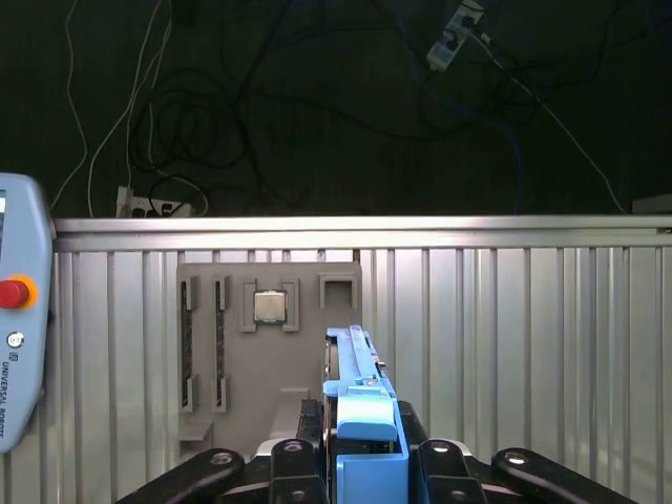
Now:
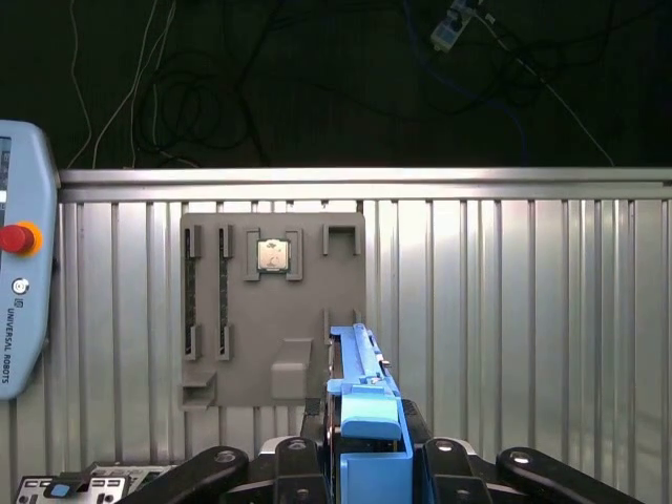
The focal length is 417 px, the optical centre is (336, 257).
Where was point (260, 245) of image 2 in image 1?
[257, 296]
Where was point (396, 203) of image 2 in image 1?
[392, 252]
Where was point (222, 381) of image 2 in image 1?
[218, 433]
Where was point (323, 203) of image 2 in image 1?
[320, 252]
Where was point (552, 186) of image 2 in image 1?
[548, 234]
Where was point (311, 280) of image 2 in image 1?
[307, 331]
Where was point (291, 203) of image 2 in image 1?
[287, 252]
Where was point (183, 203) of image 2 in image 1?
[179, 252]
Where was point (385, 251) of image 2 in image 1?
[382, 300]
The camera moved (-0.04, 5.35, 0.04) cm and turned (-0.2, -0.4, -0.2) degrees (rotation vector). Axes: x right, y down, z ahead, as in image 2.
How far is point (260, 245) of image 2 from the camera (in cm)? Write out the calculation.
Match in image 1: (257, 296)
Lens distortion: small
Without the rotation = (257, 296) rotated by (0.2, 0.4, 0.2) degrees = (260, 294)
Disparity in y = 294 - 245 = 49 px
Pixels from centre = 294 - 257 = 37 px
Depth = (focal length * move down - pixels from centre * move ahead) / disparity = (417 * 5.35 - 37 * 0.04) / 49 = (2230.95 - 1.48) / 49 = 2229.47 / 49 = 45.5 cm
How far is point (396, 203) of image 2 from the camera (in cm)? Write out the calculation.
Match in image 1: (392, 252)
Lens distortion: small
Without the rotation = (392, 252) rotated by (0.2, 0.4, 0.2) degrees = (395, 251)
Disparity in y = 251 - 203 = 48 px
Pixels from centre = 251 - 257 = -6 px
Depth = (focal length * move down - pixels from centre * move ahead) / disparity = (417 * 5.35 - (-6) * 0.04) / 48 = (2230.95 - (-0.24)) / 48 = 2231.19 / 48 = 46.5 cm
